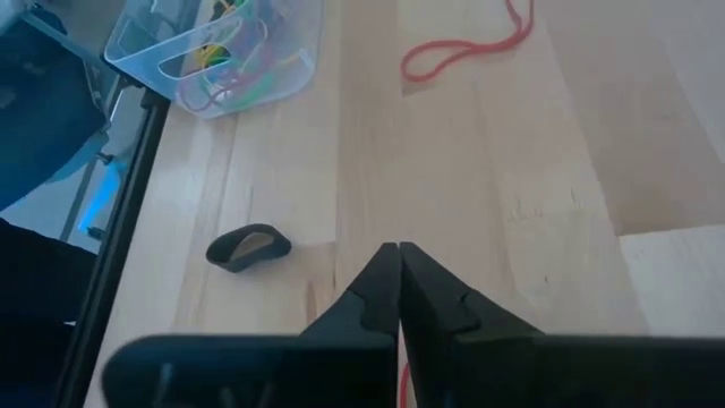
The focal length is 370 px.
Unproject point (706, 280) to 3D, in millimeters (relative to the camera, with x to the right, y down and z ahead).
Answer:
(138, 31, 145)

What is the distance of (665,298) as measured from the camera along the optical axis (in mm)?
147

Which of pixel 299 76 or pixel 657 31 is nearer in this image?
pixel 657 31

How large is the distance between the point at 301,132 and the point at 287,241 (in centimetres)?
8.6

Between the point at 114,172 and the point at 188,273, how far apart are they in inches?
66.82

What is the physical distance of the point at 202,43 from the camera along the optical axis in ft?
0.821

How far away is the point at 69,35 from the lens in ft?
4.161

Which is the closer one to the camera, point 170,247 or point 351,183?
point 351,183

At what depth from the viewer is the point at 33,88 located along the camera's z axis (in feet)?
4.224

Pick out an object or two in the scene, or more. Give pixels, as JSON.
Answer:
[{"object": "red band", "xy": [465, 51]}, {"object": "black band", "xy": [250, 246]}]

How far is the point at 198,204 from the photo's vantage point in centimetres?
27.9

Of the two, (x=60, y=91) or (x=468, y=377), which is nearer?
(x=468, y=377)

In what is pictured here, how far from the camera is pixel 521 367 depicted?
0.041 metres

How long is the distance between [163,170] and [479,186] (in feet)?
0.857

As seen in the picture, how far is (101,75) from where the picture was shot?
133.4 centimetres

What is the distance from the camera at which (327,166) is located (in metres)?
0.245

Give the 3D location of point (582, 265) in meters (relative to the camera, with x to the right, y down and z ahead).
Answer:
(0.100, 0.028, 0.163)

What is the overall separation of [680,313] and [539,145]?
0.095 meters
